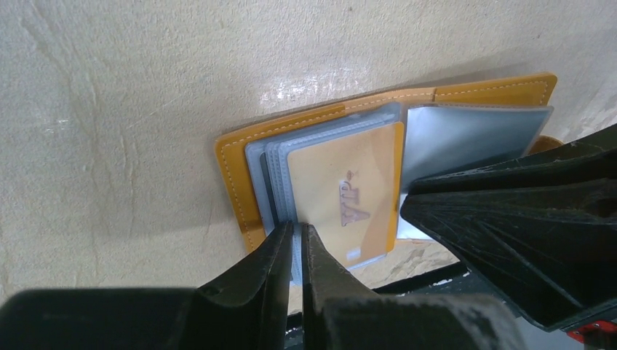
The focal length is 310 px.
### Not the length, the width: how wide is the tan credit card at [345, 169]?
roughly 53 mm

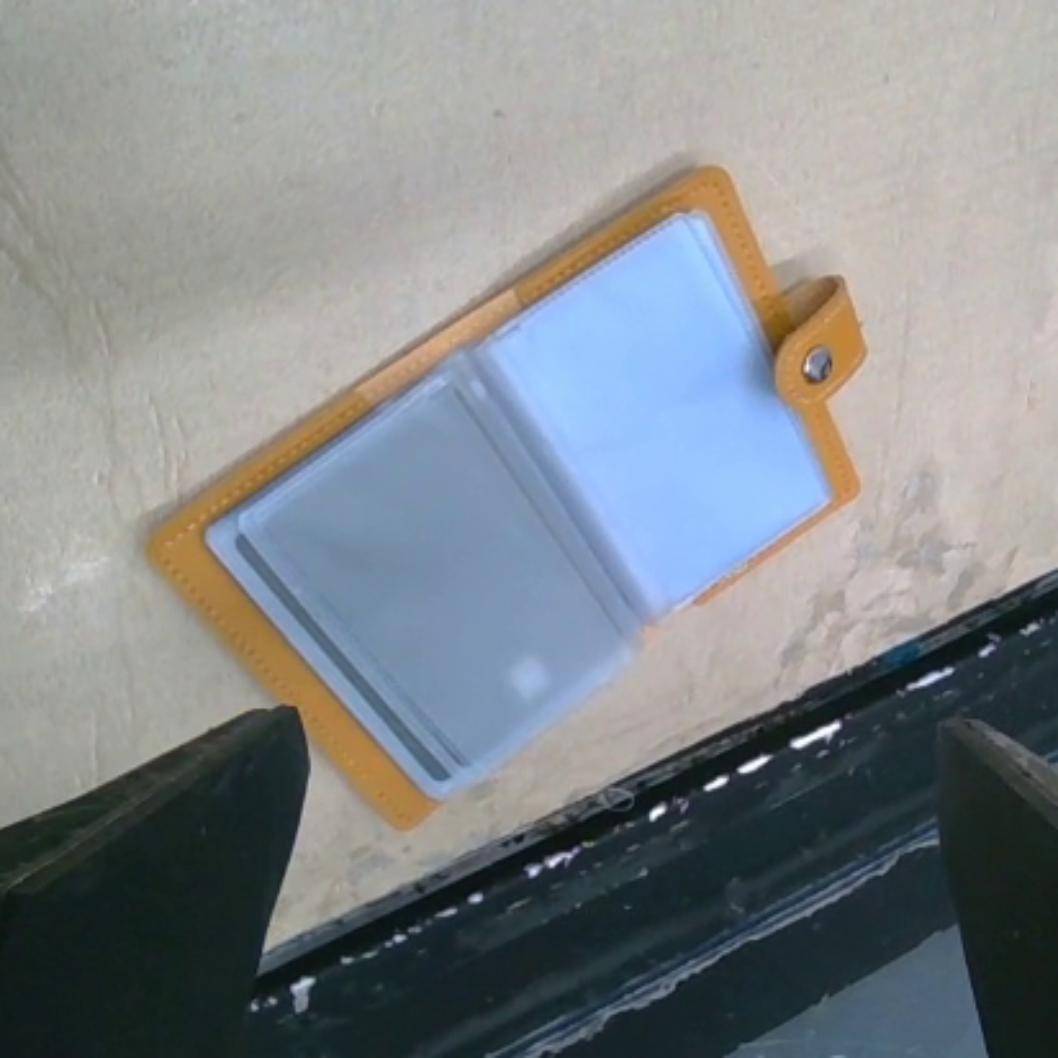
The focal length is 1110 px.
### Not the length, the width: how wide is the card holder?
roughly 94 mm

